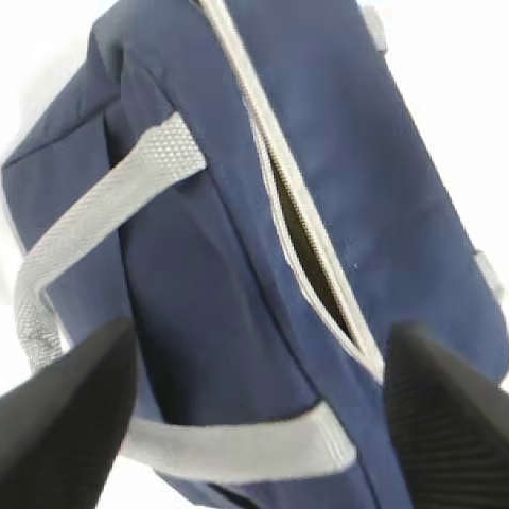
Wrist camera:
Question: which way to slide the coarse grey webbing strap @ column 154, row 445 so it lines up with the gripper, left or right in the photo?
Answer: Right.

Question: For moving the bag @ column 227, row 186 to the coarse grey webbing strap @ column 154, row 445, state the direction in the image: up or down.
Answer: Down.

Question: Does a move to the right take the gripper toward the bag @ column 227, row 186?
Answer: No.

